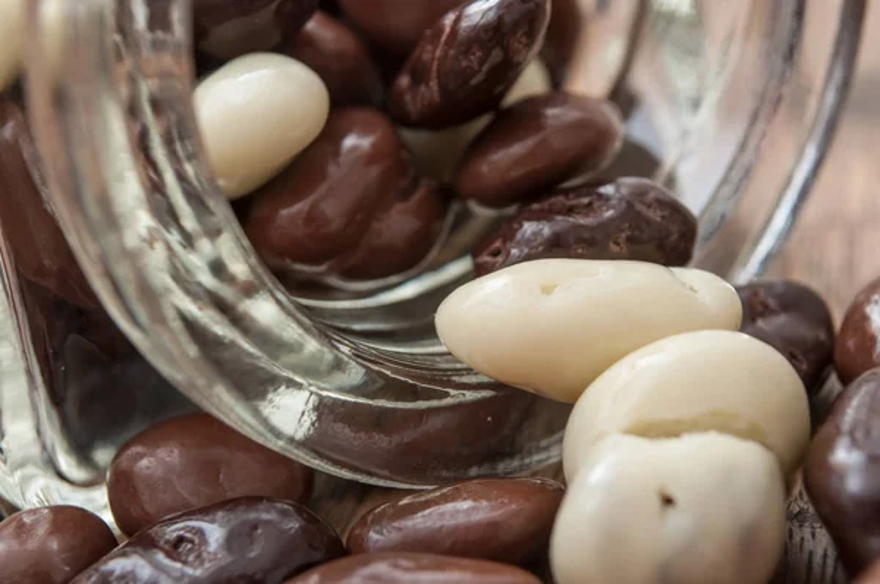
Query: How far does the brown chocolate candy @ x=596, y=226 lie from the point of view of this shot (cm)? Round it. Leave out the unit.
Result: 16
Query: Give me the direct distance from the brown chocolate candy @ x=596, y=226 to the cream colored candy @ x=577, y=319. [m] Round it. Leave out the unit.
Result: 0.02
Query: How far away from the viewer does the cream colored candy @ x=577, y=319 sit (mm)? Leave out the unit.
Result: 145
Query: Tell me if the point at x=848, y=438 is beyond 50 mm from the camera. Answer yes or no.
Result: yes
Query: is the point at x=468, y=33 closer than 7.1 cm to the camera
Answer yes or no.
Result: no
